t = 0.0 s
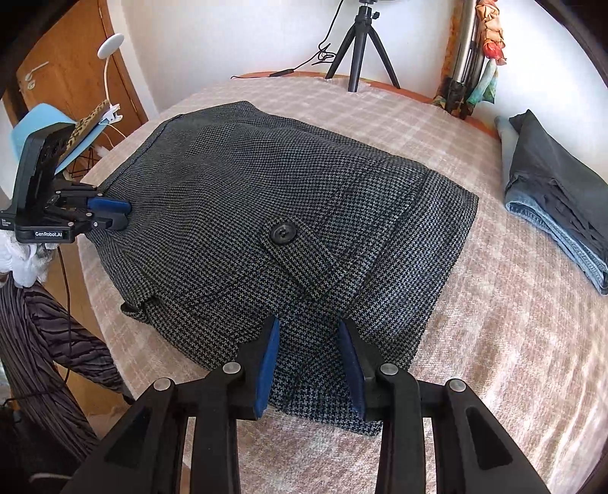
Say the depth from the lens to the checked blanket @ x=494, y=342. From the lens, the checked blanket @ x=494, y=342 is about 4.8 inches away.
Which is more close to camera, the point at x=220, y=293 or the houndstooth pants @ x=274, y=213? Of the point at x=220, y=293 and the houndstooth pants @ x=274, y=213, the one in front from the camera's view is the point at x=220, y=293.
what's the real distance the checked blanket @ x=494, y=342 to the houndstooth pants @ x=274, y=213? The segment joining the checked blanket @ x=494, y=342 and the houndstooth pants @ x=274, y=213 has a length of 7.4 inches.
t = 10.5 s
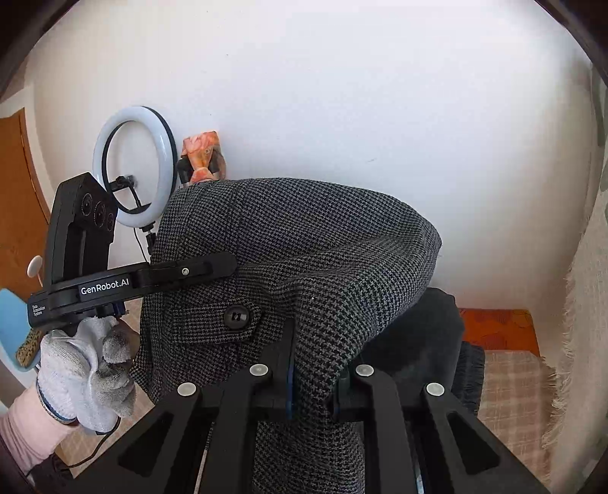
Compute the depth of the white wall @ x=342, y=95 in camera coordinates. The range from the camera to the white wall @ x=342, y=95 is 9.8 inches.
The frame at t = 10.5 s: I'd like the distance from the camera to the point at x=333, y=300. The point at x=333, y=300 appears at a camera distance of 4.0 inches.
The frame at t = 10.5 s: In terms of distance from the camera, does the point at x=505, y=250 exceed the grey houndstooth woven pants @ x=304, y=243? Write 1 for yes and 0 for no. 1
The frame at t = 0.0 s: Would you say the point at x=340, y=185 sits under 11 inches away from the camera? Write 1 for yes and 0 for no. 1
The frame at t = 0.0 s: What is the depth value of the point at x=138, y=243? The point at x=138, y=243 is at a depth of 6.7 inches.
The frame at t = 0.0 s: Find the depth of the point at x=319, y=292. Seen from the camera, the point at x=319, y=292 lies at a depth of 4.9 inches.
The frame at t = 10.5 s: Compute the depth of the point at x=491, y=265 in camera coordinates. Looking through the camera, the point at x=491, y=265 is about 12.0 inches away.
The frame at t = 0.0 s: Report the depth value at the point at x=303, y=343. The point at x=303, y=343 has a depth from the camera of 4.6 inches.
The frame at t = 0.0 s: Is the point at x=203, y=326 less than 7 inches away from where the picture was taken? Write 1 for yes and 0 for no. 1
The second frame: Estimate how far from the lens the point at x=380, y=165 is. The z-distance from the camera to the point at x=380, y=165 is 11.6 inches.
